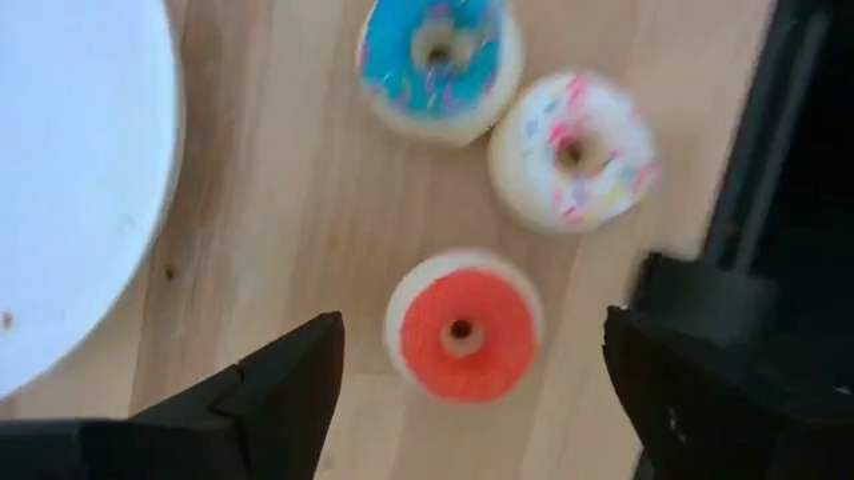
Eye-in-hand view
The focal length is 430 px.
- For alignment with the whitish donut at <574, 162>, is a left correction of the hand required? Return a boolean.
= False
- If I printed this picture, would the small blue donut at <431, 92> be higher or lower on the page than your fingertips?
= Higher
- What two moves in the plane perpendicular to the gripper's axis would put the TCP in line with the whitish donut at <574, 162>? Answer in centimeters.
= 3.5 right, 3.4 up
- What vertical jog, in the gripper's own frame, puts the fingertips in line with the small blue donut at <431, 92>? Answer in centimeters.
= 5.4 up
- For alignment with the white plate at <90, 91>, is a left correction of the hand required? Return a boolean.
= True
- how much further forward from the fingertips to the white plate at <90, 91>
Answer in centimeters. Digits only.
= 3.0
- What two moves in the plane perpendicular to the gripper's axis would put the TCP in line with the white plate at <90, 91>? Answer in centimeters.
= 10.5 left, 5.5 up
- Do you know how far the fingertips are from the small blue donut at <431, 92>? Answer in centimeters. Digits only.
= 6.2
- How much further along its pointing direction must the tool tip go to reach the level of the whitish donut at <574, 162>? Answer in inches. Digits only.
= 1.5
